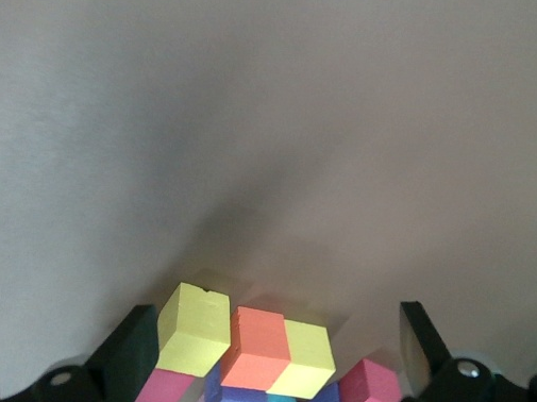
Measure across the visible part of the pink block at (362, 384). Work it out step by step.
Actual size ≈ 8.2 cm
Edges: (339, 384), (398, 384)
Size in pixels = 398 - 339 = 59 px
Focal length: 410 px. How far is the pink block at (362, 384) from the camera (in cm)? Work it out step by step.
Depth = focal length · actual size / size in pixels = 410 · 8.2 / 59 = 57.0 cm
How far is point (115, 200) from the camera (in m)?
0.371
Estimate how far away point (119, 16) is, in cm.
29.2
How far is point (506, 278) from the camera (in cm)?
53.6
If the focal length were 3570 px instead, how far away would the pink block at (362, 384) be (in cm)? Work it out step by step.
Depth = focal length · actual size / size in pixels = 3570 · 8.2 / 59 = 496.2 cm
